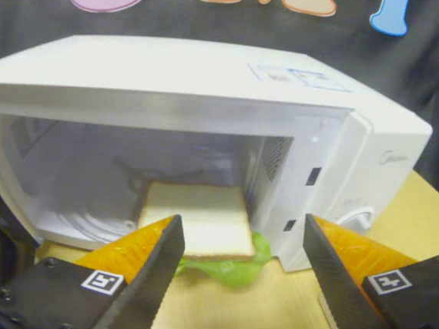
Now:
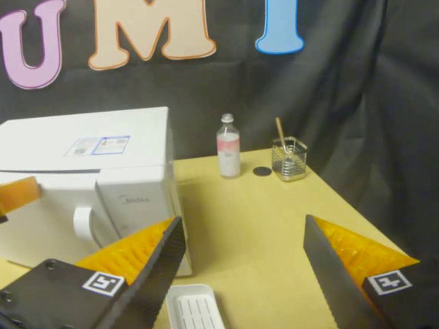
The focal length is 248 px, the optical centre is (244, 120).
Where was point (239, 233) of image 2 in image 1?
hidden
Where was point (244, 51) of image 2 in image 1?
[357, 22]
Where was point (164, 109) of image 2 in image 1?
[307, 56]
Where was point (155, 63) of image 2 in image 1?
[269, 9]
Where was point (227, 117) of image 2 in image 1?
hidden
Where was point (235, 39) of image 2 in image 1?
[351, 8]
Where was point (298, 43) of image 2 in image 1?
[403, 28]
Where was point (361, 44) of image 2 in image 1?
out of view
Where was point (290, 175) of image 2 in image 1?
hidden
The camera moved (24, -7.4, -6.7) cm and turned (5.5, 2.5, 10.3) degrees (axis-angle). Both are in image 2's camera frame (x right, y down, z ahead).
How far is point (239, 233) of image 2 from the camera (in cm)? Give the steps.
Match in image 1: hidden, so can't triangulate
Depth ≈ 45.8 cm
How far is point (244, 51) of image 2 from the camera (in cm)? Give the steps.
Match in image 1: (357, 22)
Lens distortion: too large to triangulate
Depth ≈ 68.6 cm
